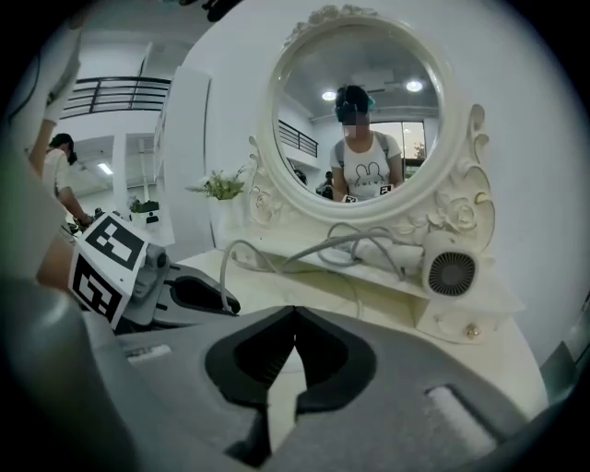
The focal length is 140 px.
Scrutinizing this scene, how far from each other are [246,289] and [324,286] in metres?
0.18

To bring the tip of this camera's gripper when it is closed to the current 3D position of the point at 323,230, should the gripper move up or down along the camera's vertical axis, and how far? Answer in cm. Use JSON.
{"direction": "up", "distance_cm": 6.7}

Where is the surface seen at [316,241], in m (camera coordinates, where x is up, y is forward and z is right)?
(-0.013, 0.326, 0.047)

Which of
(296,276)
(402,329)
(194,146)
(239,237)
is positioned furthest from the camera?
(194,146)

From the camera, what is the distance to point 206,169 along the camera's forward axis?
2.430 ft

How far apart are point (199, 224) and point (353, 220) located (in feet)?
2.96

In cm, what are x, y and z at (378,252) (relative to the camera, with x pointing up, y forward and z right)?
(-2.5, 19.1, 12.2)

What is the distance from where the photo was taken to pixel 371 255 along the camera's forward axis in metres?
0.20

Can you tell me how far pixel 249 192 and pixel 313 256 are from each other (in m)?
0.36

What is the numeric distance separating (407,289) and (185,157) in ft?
3.55

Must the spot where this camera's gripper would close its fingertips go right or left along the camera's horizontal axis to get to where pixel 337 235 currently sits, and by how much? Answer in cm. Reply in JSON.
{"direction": "right", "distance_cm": 9.6}

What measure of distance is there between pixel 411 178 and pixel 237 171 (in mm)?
550

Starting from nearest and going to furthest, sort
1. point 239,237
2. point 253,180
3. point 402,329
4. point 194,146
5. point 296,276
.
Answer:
point 402,329
point 296,276
point 239,237
point 253,180
point 194,146

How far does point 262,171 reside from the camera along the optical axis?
0.41 meters

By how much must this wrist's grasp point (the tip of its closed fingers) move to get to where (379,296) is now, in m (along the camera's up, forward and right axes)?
(-0.076, 0.149, 0.181)

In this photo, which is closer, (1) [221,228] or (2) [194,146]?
(1) [221,228]

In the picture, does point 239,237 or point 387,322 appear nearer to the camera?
point 387,322

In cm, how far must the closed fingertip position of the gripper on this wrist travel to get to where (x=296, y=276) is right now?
25.2

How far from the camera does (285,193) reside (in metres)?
0.38

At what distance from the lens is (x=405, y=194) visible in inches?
8.56

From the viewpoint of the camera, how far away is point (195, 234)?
78.0 centimetres

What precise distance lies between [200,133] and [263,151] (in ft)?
2.24

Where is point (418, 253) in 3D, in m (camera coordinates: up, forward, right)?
(-0.024, 0.152, 0.164)

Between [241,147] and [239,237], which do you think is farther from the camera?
[241,147]

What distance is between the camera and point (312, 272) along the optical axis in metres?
0.36

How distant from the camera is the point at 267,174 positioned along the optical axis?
0.41m

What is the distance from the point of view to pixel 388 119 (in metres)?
1.99
